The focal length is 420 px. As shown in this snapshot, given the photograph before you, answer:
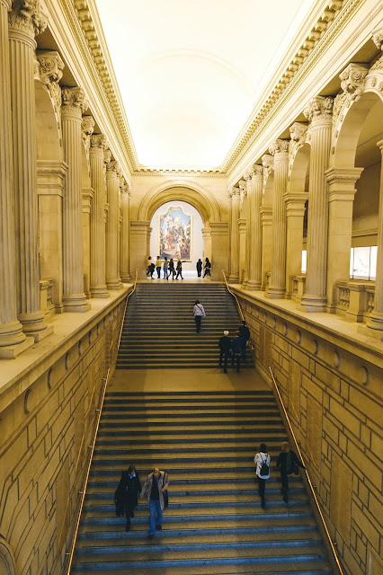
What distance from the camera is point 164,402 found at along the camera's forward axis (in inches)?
438

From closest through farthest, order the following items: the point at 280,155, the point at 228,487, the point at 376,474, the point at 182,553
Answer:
the point at 376,474 → the point at 182,553 → the point at 228,487 → the point at 280,155

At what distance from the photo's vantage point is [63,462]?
268 inches

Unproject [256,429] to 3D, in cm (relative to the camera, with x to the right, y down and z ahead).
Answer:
(163, 354, 1038)

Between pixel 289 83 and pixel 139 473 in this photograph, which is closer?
pixel 139 473

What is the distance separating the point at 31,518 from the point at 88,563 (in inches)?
107

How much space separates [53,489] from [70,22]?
27.4 ft

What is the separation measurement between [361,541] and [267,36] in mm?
13028

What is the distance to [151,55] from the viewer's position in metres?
14.4

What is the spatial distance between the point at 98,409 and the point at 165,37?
38.5 ft

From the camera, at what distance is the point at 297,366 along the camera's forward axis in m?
9.74

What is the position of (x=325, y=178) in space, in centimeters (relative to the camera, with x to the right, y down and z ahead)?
(304, -247, 938)

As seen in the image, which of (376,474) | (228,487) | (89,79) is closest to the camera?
(376,474)

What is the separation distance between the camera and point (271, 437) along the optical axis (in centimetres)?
1016

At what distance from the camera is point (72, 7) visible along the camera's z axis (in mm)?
7812

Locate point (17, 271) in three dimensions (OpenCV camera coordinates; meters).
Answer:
(-2.41, -0.22, 5.75)

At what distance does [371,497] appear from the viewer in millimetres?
5965

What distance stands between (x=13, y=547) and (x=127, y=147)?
16880 millimetres

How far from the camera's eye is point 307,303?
30.9ft

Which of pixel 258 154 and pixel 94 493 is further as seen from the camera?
pixel 258 154

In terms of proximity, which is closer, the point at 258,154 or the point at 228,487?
the point at 228,487

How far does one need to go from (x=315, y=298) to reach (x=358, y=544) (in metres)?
4.81

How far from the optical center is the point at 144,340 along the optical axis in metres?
15.3
